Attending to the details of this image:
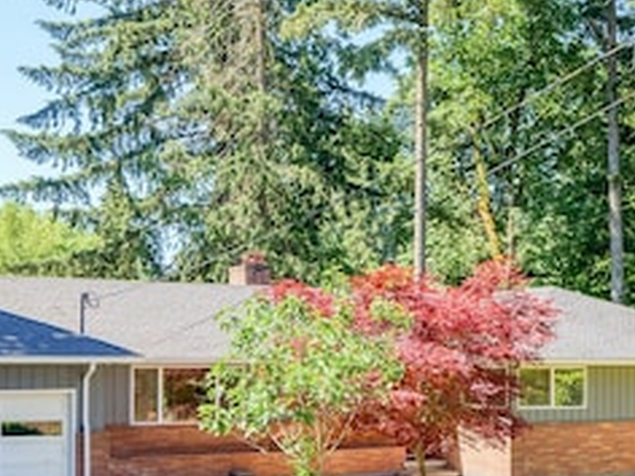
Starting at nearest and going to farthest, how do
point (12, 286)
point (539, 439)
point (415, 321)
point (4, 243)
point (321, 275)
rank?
1. point (415, 321)
2. point (539, 439)
3. point (12, 286)
4. point (321, 275)
5. point (4, 243)

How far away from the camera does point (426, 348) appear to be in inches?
604

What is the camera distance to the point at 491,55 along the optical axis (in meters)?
31.5

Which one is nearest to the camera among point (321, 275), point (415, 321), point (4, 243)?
point (415, 321)

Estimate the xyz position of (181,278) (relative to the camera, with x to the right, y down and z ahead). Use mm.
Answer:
(-4020, 1299, 31486)

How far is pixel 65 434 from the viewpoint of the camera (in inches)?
703

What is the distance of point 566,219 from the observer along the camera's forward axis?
30.7 metres

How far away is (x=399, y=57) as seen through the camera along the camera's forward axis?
89.5 feet

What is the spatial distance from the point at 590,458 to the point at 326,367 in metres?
8.02

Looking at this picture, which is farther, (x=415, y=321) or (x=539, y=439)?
(x=539, y=439)

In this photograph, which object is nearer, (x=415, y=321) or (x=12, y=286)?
(x=415, y=321)

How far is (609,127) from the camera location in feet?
94.6

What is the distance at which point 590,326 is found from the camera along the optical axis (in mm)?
21492

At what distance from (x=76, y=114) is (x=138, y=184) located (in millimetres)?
2948

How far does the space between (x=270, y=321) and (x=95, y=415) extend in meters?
5.73

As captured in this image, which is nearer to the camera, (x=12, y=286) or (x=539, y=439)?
(x=539, y=439)

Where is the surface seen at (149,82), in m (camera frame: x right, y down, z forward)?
(-5.02, -4.68, 32.91)

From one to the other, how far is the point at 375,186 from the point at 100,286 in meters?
9.88

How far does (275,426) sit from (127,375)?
503cm

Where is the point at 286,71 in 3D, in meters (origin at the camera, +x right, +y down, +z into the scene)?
(-0.80, -4.89, 31.31)

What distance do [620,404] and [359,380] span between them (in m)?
7.96

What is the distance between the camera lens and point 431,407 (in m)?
15.7

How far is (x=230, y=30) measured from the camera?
101 feet
